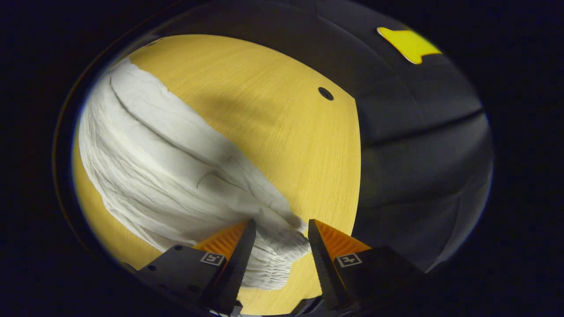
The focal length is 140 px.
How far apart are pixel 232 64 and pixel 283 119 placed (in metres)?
0.214

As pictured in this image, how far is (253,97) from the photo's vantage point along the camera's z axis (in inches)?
8.76

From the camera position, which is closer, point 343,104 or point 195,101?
point 195,101

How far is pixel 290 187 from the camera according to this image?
0.626ft

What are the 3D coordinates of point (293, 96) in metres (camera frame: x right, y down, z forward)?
(0.023, -0.156, 0.268)

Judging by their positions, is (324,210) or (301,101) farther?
(301,101)

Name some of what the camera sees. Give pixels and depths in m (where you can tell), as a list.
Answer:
- booth wall (418, 154)
- counter (273, 123): 0.218 m
- trousers (176, 176): 0.120 m

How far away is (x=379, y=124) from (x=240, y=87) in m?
0.557

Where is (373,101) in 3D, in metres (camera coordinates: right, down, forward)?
(0.386, -0.291, 0.460)

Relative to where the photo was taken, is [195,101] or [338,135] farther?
[338,135]

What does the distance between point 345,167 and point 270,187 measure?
16.2cm

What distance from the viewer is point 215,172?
147 millimetres

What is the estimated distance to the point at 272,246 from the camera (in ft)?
0.444

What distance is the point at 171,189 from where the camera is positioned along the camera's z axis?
11.5 cm

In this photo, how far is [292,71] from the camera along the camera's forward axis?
1.029 feet

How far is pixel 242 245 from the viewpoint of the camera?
88 millimetres

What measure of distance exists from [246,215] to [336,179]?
0.167 m

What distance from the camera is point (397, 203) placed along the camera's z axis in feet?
1.325
